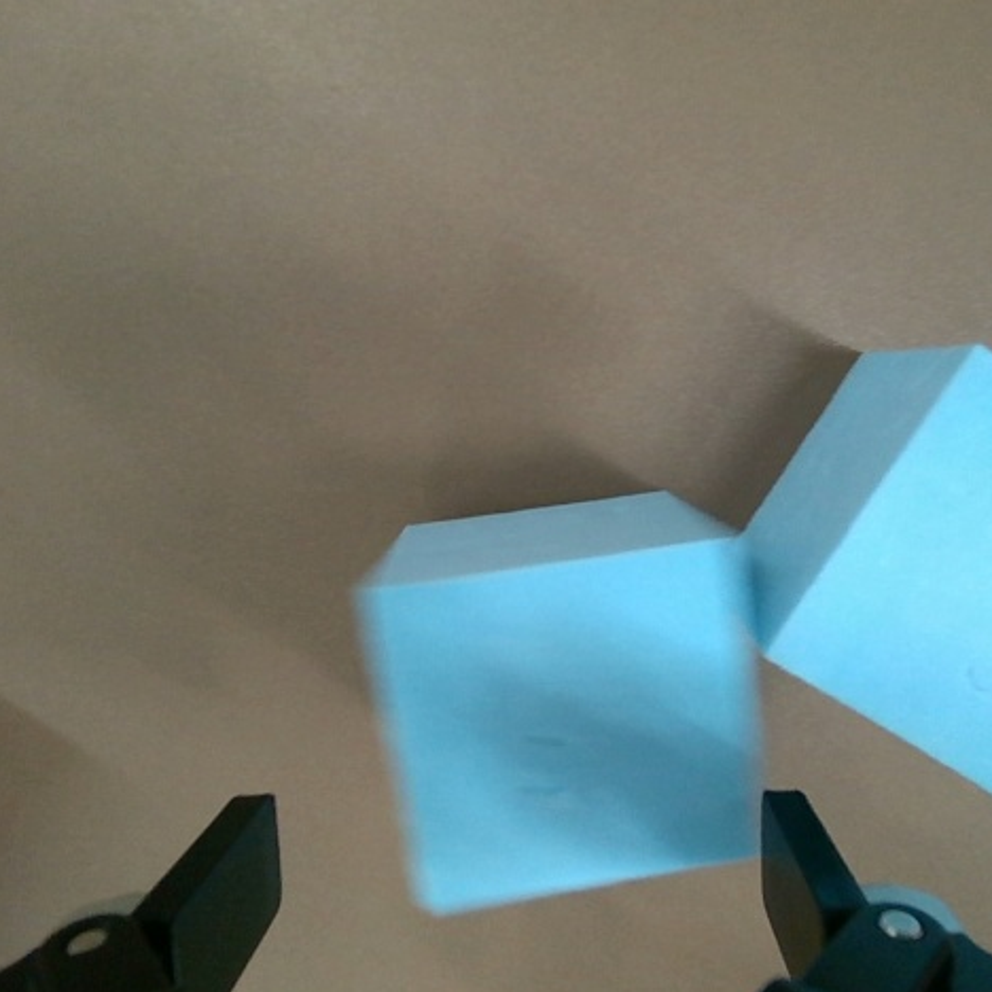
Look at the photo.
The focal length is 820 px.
how much do we translate the arm in the plane normal to the approach direction to target the placed blue foam cube at <560, 651>
Use a full sentence. Answer: The horizontal and vertical correction to target the placed blue foam cube at <560, 651> is 0.8 cm to the right and 3.8 cm up.
Which way is the light blue block at <980, 567> from the fingertips, left or right, and how far? Use a full sentence. Answer: The arm's lateral step to align the jaws with the light blue block at <980, 567> is 7.7 cm to the right.
vertical distance from gripper axis to the light blue block at <980, 567> (end-effector frame)? Use a full sentence. Answer: The TCP, moving up or down in the tool frame to center on the light blue block at <980, 567>, needs to go 5.3 cm up.
